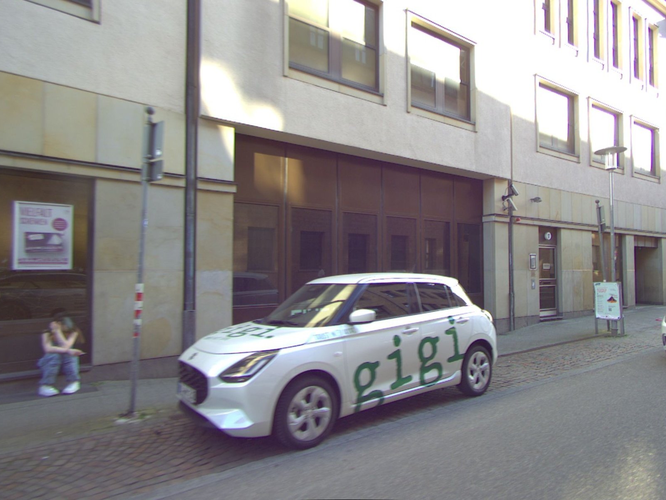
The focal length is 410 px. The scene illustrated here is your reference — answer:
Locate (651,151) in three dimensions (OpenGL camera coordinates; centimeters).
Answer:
(1306, 390, -1624)

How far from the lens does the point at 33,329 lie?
554 centimetres

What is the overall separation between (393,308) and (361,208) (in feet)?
14.6

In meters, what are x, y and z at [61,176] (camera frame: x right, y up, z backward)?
(-3.73, 0.97, -5.85)

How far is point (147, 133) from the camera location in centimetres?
479

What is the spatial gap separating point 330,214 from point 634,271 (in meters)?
15.4

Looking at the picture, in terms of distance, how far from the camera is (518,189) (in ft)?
38.1

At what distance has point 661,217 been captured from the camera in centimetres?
1647

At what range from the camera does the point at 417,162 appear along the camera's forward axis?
9.81m

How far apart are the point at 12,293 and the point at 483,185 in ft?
33.9

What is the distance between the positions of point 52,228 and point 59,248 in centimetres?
28

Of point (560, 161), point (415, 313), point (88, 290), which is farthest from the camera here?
point (560, 161)

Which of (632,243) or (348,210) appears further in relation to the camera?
(632,243)

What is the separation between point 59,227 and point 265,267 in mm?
8800

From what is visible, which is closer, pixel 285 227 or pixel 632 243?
pixel 285 227

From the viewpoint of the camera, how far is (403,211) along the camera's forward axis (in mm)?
9768

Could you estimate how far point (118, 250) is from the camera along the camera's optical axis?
6.14 m

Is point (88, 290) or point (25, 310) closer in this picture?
point (25, 310)

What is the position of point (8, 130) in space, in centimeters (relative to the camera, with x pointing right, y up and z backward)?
(-411, 145, -542)

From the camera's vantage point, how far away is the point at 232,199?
24.8 feet

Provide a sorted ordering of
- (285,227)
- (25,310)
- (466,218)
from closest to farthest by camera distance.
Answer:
(25,310) → (285,227) → (466,218)

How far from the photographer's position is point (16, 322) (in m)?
5.52

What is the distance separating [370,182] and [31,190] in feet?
19.9
